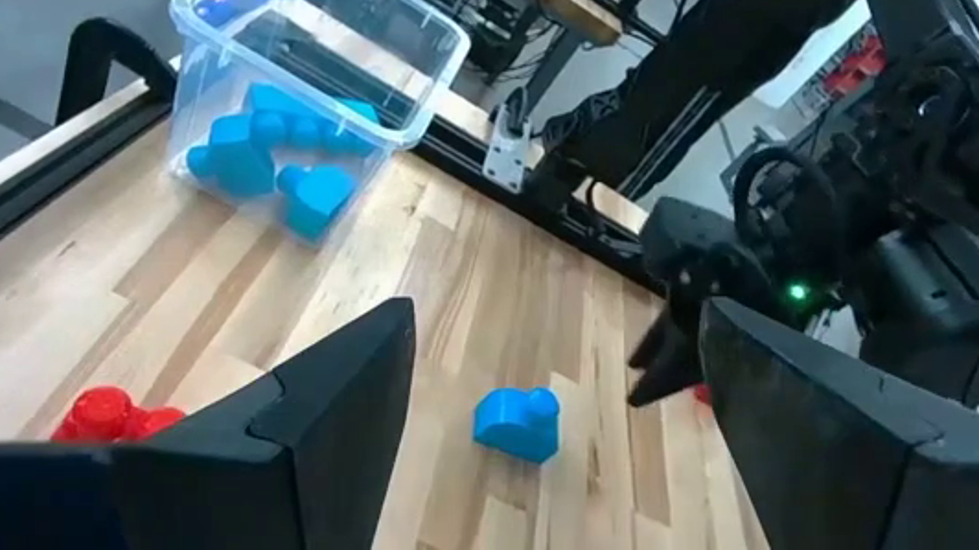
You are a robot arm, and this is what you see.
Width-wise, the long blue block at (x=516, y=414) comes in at 6cm.
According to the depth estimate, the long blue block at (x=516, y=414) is 45cm from the camera.
